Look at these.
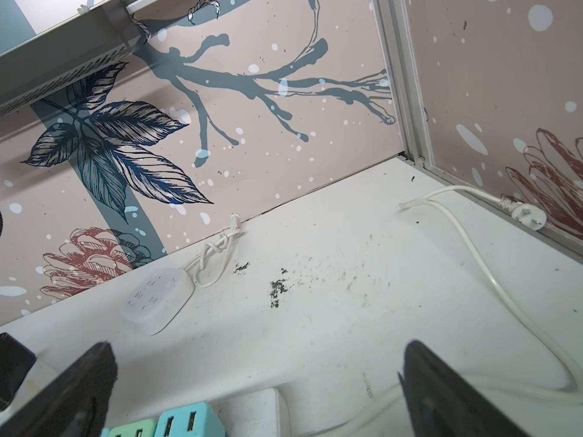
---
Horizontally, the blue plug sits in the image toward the left.
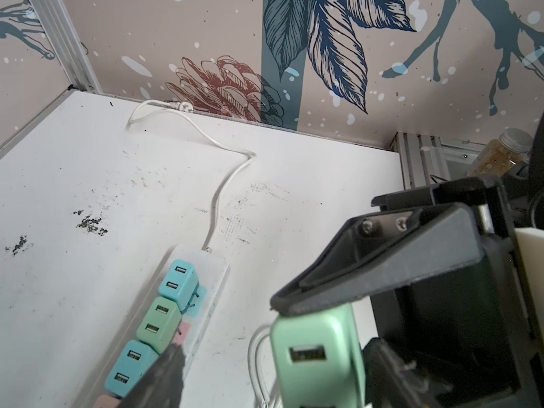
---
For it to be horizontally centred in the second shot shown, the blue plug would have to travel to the right.
